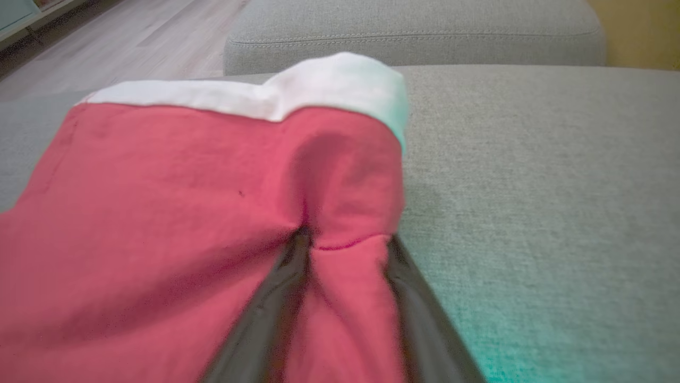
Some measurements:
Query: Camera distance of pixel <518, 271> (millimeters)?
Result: About 94 millimeters.
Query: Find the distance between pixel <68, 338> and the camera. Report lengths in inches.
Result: About 3.0 inches.
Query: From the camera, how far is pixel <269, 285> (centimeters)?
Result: About 8.0 centimeters.
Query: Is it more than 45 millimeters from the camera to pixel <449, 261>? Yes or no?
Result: Yes.
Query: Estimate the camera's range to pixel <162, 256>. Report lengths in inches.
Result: About 3.4 inches.
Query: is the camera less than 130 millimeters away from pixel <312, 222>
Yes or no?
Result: Yes.
